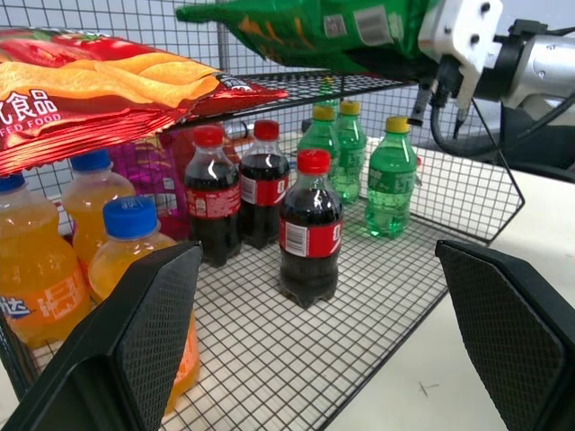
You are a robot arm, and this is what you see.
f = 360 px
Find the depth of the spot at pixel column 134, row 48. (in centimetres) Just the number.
18.4
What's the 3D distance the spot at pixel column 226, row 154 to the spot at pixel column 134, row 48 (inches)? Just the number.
9.5
